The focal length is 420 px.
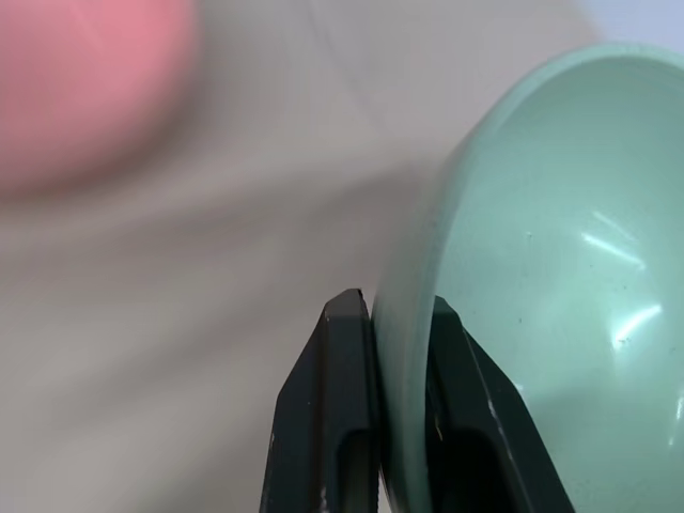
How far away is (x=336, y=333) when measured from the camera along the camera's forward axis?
7.2cm

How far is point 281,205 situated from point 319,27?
0.387 ft

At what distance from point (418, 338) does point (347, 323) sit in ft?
0.05

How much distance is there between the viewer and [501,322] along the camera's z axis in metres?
0.13

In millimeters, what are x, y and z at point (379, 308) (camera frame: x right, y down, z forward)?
(8, 10, 78)

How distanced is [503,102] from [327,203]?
137 mm

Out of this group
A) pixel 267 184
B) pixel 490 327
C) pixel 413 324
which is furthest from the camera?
pixel 267 184

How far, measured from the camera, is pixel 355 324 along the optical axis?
0.07 meters

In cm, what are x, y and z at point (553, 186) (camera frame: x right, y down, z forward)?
(6.5, -2.1, 12.6)

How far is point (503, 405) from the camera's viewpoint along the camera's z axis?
0.205 ft

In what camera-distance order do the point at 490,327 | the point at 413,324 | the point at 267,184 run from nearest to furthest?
the point at 413,324 < the point at 490,327 < the point at 267,184

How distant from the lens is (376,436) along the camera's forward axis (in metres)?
0.06

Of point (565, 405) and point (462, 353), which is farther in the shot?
point (565, 405)

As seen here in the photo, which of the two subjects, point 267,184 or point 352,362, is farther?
point 267,184

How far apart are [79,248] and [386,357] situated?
12.8 cm

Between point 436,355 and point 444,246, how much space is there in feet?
0.06

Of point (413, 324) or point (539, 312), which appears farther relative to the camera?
point (539, 312)

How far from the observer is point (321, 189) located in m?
0.20

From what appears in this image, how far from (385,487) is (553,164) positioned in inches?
3.93

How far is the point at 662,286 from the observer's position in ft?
0.47

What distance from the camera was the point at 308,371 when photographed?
0.225ft

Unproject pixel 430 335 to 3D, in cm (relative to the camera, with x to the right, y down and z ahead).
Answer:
(1.6, 1.3, 7.1)

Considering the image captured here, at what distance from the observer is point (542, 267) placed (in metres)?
0.13
